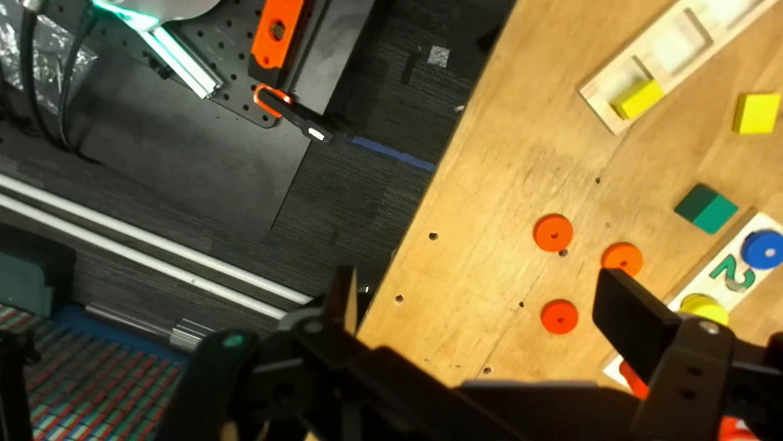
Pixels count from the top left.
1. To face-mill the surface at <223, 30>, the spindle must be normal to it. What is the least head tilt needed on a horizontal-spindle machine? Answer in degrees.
about 89°
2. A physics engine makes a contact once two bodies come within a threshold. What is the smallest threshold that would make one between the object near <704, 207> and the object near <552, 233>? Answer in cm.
about 9.4 cm
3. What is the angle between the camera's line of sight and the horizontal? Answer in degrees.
about 70°
